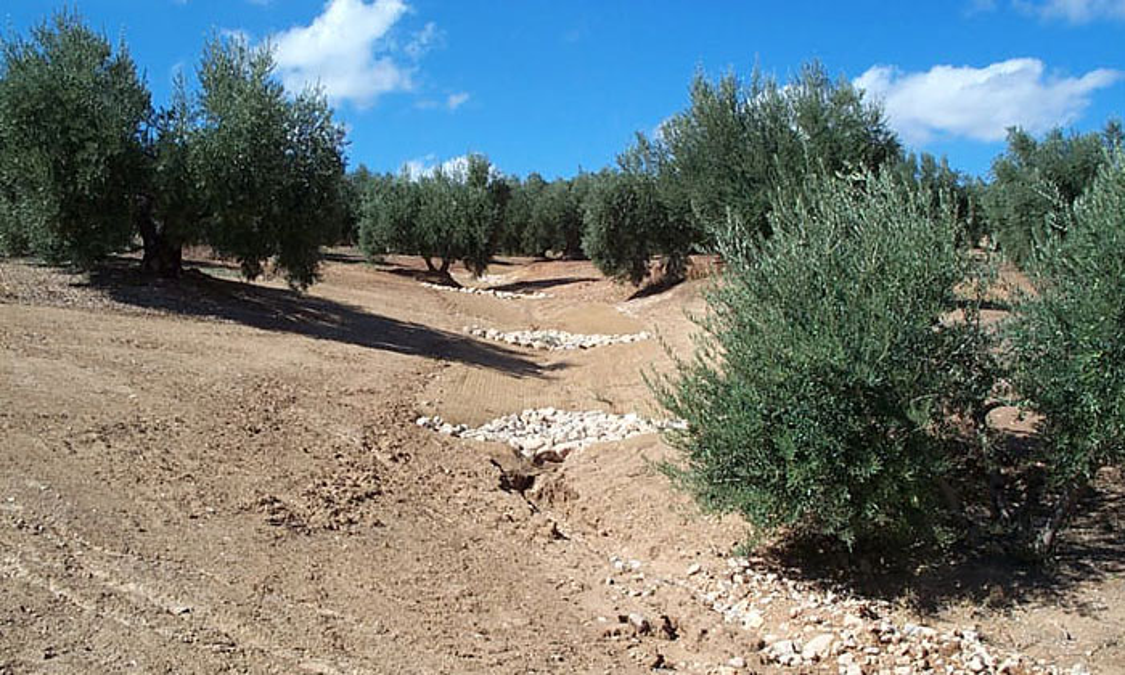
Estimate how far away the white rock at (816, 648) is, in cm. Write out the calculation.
Endpoints: (800, 652), (836, 640)
True size ≈ 32.6 cm
Size in the image = √((836 - 800)² + (652 - 640)²) = 38 px
Focal length ≈ 880 px
Distance = focal length · true size / size in the image = 880 · 32.6 / 38 = 754.9 cm
